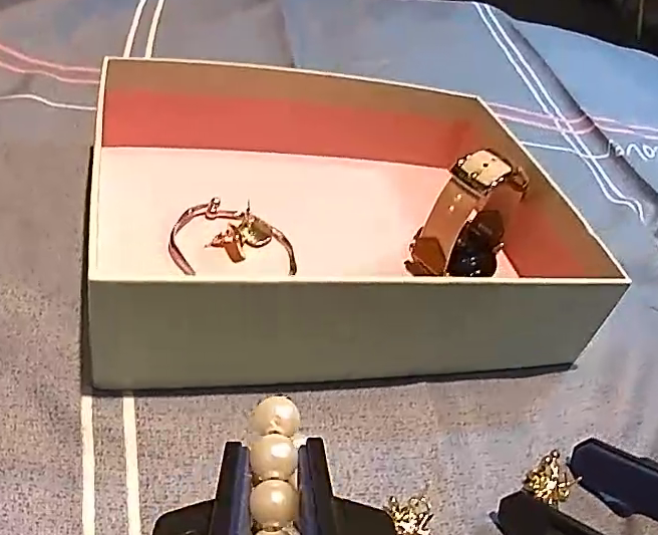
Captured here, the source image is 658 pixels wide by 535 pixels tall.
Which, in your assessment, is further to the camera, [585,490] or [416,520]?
[585,490]

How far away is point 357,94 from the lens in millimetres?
308

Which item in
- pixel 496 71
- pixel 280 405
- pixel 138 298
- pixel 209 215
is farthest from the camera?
pixel 496 71

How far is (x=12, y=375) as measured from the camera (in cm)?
18.2

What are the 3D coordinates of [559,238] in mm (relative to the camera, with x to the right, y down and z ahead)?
(105, -14, 267)

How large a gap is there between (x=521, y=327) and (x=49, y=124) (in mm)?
242

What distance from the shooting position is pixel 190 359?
0.611ft

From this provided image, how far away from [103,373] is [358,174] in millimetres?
186

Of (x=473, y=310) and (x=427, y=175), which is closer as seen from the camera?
(x=473, y=310)

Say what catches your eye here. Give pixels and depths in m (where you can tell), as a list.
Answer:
- pearl bracelet (277, 508)
- open box (340, 327): 0.195 m

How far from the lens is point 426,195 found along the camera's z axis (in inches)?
12.89

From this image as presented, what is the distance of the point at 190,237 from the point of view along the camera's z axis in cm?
25.5

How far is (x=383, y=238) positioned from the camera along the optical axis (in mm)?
290

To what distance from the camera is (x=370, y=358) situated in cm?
21.0

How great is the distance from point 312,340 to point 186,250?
81mm

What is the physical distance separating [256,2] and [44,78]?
193 mm

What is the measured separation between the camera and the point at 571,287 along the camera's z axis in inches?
8.47

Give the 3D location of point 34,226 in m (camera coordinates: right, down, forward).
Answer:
(-0.120, -0.018, 0.232)
